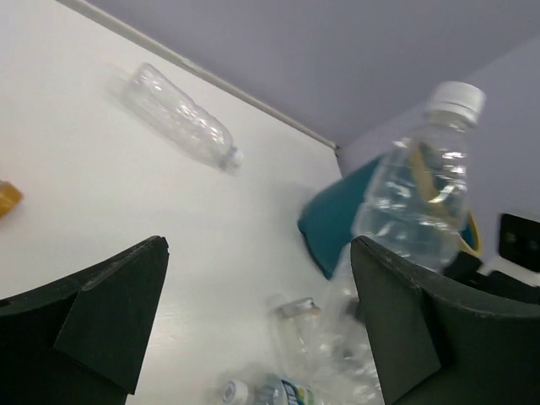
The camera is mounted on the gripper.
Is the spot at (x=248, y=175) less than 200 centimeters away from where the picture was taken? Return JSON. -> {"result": true}
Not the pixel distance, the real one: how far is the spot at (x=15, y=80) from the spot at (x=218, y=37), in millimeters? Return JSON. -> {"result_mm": 354}
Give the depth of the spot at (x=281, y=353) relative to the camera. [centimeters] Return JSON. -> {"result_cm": 50.9}
